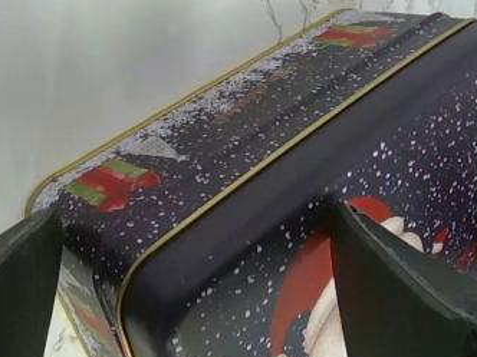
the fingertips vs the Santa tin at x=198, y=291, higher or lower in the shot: higher
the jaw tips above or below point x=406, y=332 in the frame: above
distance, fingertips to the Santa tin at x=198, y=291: 0.03 m
